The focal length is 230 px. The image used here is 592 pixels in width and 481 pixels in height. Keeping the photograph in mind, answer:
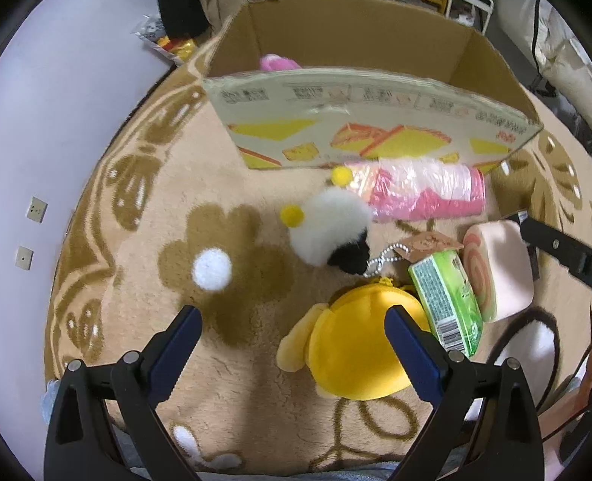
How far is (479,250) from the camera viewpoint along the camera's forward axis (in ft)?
0.457

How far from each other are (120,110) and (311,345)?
121.8cm

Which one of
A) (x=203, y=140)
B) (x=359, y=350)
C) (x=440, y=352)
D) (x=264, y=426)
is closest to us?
(x=440, y=352)

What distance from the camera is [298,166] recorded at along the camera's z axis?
0.198m

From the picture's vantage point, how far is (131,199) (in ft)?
0.729

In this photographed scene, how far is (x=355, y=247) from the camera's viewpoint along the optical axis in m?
0.151

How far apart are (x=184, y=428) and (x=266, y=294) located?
0.522ft

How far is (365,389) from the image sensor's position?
11.3 cm

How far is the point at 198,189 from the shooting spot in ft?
0.672

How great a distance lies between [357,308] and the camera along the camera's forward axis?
0.134 metres

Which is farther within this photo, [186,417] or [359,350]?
[186,417]

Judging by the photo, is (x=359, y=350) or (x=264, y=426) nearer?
(x=359, y=350)

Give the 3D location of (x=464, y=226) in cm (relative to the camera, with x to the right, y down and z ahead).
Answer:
(15.9, -1.4, 17.7)

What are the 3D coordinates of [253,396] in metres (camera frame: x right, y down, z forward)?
(-0.033, 0.122, 0.150)

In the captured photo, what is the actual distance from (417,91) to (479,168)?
0.417 feet

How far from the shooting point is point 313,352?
0.422 ft

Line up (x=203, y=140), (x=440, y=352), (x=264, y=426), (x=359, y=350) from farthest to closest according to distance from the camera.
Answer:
(x=203, y=140) > (x=264, y=426) > (x=359, y=350) > (x=440, y=352)

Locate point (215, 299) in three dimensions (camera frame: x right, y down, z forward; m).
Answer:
(-0.064, 0.046, 0.172)

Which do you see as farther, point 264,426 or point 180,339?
point 264,426

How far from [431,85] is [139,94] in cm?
125.8

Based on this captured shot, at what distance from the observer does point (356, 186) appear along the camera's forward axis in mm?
169

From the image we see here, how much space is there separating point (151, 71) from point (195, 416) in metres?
1.332

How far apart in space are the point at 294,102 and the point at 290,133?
0.033 metres
